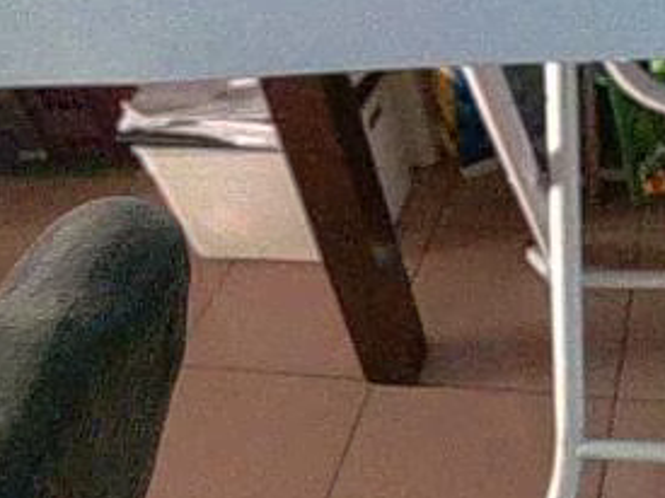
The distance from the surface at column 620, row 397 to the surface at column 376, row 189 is 355 millimetres.
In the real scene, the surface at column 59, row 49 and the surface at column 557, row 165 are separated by 531 millimetres, point to point.
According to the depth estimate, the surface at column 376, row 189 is 1032 millimetres from the camera.
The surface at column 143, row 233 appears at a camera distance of 94 millimetres.
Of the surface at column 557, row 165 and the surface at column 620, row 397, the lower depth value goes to the surface at column 557, row 165.
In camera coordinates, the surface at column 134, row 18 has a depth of 328 millimetres.
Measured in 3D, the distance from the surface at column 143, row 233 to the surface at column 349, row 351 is 1156 millimetres.
